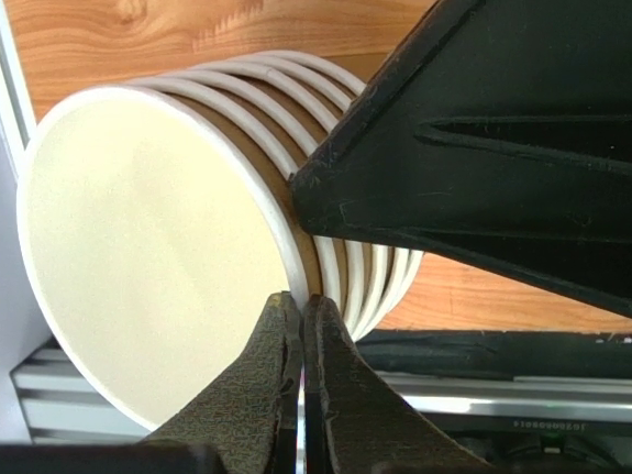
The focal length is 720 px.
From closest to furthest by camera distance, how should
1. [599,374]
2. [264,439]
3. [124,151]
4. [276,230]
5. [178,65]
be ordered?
[264,439] → [276,230] → [124,151] → [178,65] → [599,374]

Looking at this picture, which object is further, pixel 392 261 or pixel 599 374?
pixel 599 374

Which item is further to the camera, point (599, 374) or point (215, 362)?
point (599, 374)

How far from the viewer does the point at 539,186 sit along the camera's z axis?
11.5 centimetres

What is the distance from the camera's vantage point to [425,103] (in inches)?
4.51

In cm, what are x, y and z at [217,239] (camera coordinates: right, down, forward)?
(-2.8, 0.1, 20.0)

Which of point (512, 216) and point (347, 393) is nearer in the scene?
point (347, 393)

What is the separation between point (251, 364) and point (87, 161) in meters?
0.099

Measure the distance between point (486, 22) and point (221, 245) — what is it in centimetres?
11.5

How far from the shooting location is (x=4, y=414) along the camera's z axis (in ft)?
1.419

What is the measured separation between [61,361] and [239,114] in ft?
1.137

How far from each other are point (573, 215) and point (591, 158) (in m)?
0.018

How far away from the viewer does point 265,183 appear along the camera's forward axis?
13.8 cm

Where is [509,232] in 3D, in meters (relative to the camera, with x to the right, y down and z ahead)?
(0.033, -0.001, 0.122)

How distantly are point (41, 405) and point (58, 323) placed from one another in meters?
0.286

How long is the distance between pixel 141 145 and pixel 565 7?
11.8 cm

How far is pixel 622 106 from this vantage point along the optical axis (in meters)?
0.101

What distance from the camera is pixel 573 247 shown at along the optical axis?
116 millimetres

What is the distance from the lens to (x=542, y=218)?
0.387 feet

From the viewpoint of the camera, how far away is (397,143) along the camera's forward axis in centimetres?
12.2

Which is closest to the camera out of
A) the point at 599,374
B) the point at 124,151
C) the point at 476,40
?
the point at 476,40

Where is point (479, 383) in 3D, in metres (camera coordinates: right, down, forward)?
(0.083, 0.074, 0.363)

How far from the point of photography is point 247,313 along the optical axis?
0.198 metres
